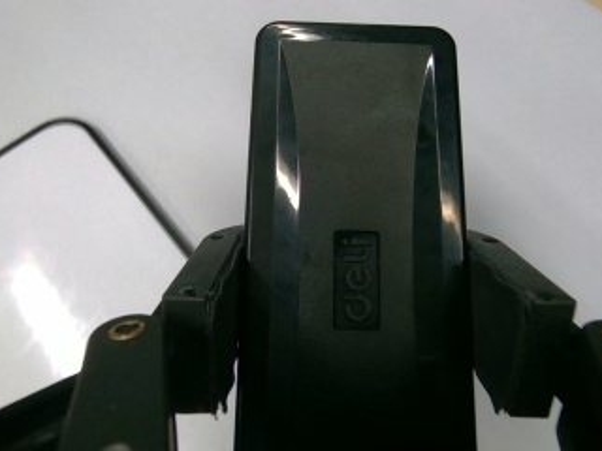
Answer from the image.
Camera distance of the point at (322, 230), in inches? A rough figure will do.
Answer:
3 in or so.
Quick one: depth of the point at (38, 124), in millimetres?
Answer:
Roughly 205 mm.
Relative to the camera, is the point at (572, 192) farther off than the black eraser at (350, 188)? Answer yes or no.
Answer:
Yes.
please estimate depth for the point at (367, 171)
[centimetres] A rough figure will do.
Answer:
It's about 8 cm away.
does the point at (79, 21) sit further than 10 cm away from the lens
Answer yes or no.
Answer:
Yes.
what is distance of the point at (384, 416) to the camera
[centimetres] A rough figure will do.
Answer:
That's 7 cm.
